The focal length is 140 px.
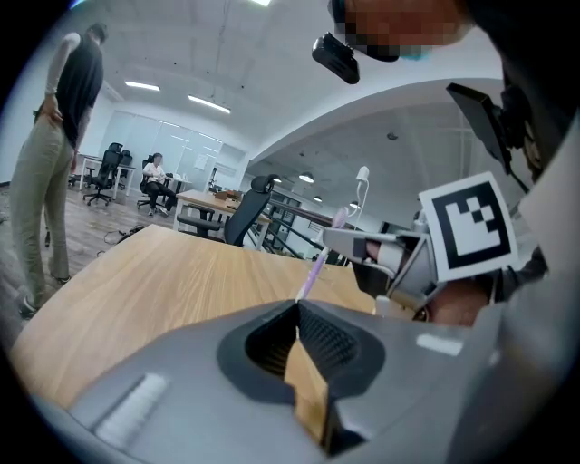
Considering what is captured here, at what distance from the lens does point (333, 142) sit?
3433 millimetres

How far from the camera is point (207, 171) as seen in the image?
12.394 ft

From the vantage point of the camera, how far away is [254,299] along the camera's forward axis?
272mm

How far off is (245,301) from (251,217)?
68.2cm

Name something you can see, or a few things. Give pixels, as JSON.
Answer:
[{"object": "toothbrush", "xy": [314, 270]}]

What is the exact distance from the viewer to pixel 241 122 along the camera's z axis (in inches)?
143.81

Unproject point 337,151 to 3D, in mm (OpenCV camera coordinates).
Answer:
(1442, -2456, 3757)

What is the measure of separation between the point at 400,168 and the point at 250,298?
4613 millimetres

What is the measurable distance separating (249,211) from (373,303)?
2.953 ft

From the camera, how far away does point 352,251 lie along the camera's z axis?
13.6 centimetres

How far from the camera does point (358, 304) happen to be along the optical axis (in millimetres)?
389

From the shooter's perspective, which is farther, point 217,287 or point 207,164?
point 207,164

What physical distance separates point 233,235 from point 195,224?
1.082 ft

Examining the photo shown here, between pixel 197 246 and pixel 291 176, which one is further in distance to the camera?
pixel 291 176

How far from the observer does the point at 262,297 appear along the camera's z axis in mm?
288

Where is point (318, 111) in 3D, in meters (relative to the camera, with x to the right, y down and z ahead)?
(0.359, -1.552, 1.425)

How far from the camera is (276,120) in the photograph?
340.5cm
